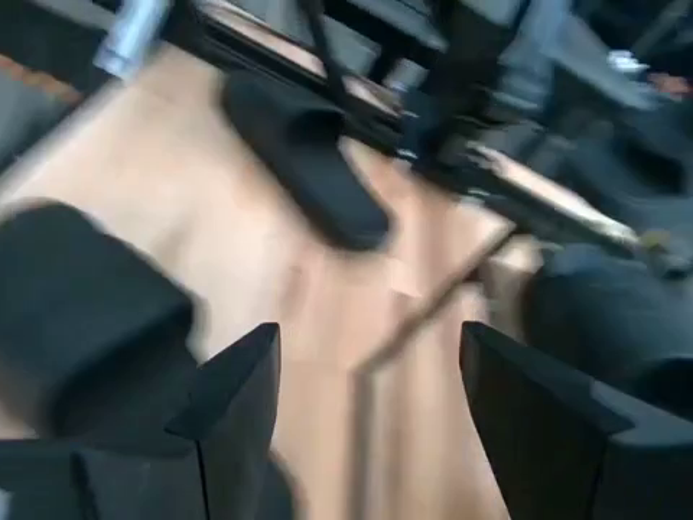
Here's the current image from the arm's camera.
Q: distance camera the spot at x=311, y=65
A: Around 24.7 in.
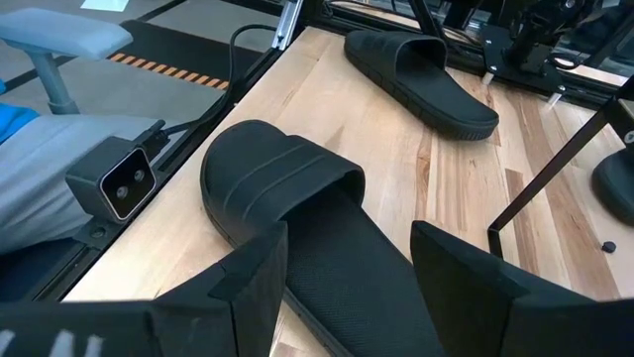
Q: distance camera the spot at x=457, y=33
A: Around 23.8 in.
